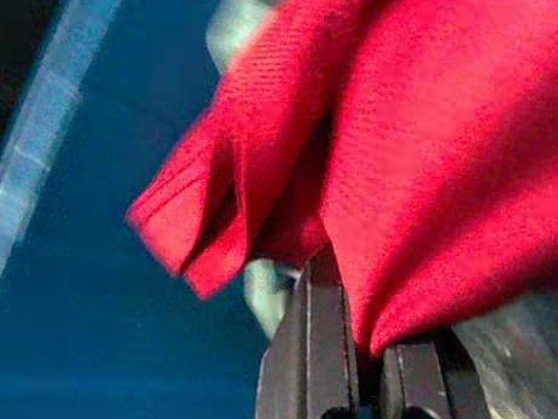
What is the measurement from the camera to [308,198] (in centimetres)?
9.8

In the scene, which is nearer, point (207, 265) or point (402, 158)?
point (402, 158)

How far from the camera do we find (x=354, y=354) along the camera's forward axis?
7.2 centimetres

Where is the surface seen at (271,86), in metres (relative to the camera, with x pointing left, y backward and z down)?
(0.001, -0.088, -0.022)

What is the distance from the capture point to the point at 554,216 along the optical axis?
6.7 cm

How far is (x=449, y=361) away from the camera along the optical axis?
2.83 inches

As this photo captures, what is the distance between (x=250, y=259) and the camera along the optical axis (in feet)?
0.332

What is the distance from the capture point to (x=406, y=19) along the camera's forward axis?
81 mm

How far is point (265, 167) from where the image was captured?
91 mm

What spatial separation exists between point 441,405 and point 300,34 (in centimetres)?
6.4

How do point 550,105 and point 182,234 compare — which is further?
point 182,234

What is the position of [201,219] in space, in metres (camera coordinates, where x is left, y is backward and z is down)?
(0.016, -0.100, 0.002)

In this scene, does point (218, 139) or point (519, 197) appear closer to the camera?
point (519, 197)

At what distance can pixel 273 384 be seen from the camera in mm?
69

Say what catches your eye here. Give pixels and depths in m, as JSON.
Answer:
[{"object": "red garment", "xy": [483, 114], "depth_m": 0.064}]

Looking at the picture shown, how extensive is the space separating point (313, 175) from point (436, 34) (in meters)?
0.035
